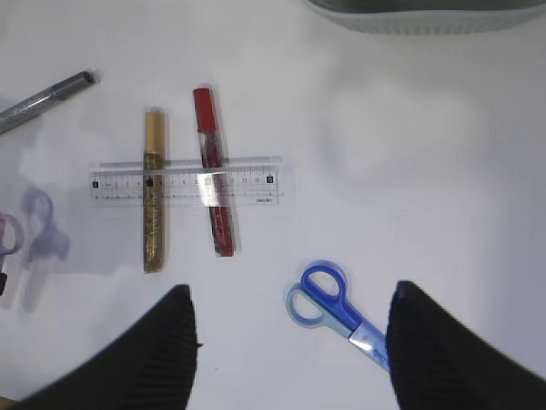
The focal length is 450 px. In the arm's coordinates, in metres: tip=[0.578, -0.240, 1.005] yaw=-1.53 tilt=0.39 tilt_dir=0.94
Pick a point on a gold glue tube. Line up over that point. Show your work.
Gold glue tube: at (153, 195)
Where the gripper would land: (372, 185)
Offset right in the picture ≈ -0.174 m
Offset up in the picture ≈ -0.015 m
Picture right, in the arm's axes = (cos(yaw), sin(yaw)) = (cos(-1.53), sin(-1.53)) = (0.041, -0.999)
Picture up, in the arm's axes = (-sin(yaw), cos(yaw)) = (0.999, 0.041)
Move = offset right · picture right + offset up · picture up = -0.174 · (0.041, -0.999) + (-0.015) · (0.999, 0.041) = (-0.022, 0.173) m
New position = tip + move = (0.578, -0.240) + (-0.022, 0.173) = (0.556, -0.067) m
Length of the move = √((-0.022)² + 0.173²) = 0.174 m
Already lined up (within 0.02 m)? 0.174 ≥ 0.02, so no
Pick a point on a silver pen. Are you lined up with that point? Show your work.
Silver pen: at (45, 101)
Where the gripper would land: (372, 185)
Offset right in the picture ≈ -0.275 m
Offset up in the picture ≈ 0.059 m
Picture right, in the arm's axes = (cos(yaw), sin(yaw)) = (cos(-1.53), sin(-1.53)) = (0.041, -0.999)
Picture up, in the arm's axes = (-sin(yaw), cos(yaw)) = (0.999, 0.041)
Move = offset right · picture right + offset up · picture up = -0.275 · (0.041, -0.999) + 0.059 · (0.999, 0.041) = (0.048, 0.277) m
New position = tip + move = (0.578, -0.240) + (0.048, 0.277) = (0.626, 0.037) m
Length of the move = √(0.048² + 0.277²) = 0.281 m
Lined up (within 0.02 m)? 0.281 ≥ 0.02, so no
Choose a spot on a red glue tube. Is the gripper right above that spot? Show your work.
Red glue tube: at (221, 230)
Where the gripper would land: (372, 185)
Offset right in the picture ≈ -0.115 m
Offset up in the picture ≈ -0.039 m
Picture right, in the arm's axes = (cos(yaw), sin(yaw)) = (cos(-1.53), sin(-1.53)) = (0.041, -0.999)
Picture up, in the arm's axes = (-sin(yaw), cos(yaw)) = (0.999, 0.041)
Move = offset right · picture right + offset up · picture up = -0.115 · (0.041, -0.999) + (-0.039) · (0.999, 0.041) = (-0.044, 0.113) m
New position = tip + move = (0.578, -0.240) + (-0.044, 0.113) = (0.534, -0.127) m
Length of the move = √((-0.044)² + 0.113²) = 0.121 m
Lined up (within 0.02 m)? 0.121 ≥ 0.02, so no
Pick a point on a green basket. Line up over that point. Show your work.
Green basket: at (428, 16)
Where the gripper would land: (372, 185)
Offset right in the picture ≈ 0.031 m
Offset up in the picture ≈ 0.094 m
Picture right, in the arm's axes = (cos(yaw), sin(yaw)) = (cos(-1.53), sin(-1.53)) = (0.041, -0.999)
Picture up, in the arm's axes = (-sin(yaw), cos(yaw)) = (0.999, 0.041)
Move = offset right · picture right + offset up · picture up = 0.031 · (0.041, -0.999) + 0.094 · (0.999, 0.041) = (0.095, -0.027) m
New position = tip + move = (0.578, -0.240) + (0.095, -0.027) = (0.673, -0.267) m
Length of the move = √(0.095² + (-0.027)²) = 0.099 m
Already lined up (within 0.02 m)? 0.099 ≥ 0.02, so no
